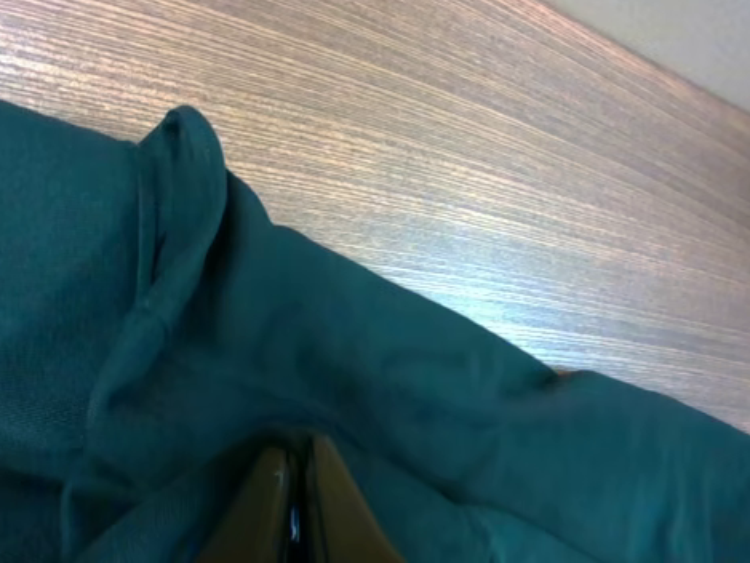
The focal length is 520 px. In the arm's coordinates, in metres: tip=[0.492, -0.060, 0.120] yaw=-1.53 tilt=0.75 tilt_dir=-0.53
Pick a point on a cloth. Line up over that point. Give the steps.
Cloth: pixel (87, 336)
Going straight down, the gripper lands at: (161, 406)
Offset right in the image ≈ -0.029 m
Offset up in the image ≈ 0.025 m
Image right, in the arm's axes = (cos(yaw), sin(yaw)) = (cos(-1.53), sin(-1.53)) = (0.041, -0.999)
Image up, in the arm's axes = (-sin(yaw), cos(yaw)) = (0.999, 0.041)
Move = offset right × image right + offset up × image up = -0.029 × (0.041, -0.999) + 0.025 × (0.999, 0.041) = (0.024, 0.030) m
New position = tip + move = (0.492, -0.060) + (0.024, 0.030) = (0.516, -0.030) m
Distance to move = √(0.024² + 0.030²) = 0.038 m
Lined up to begin with (within 0.02 m)? 0.038 ≥ 0.02, so no
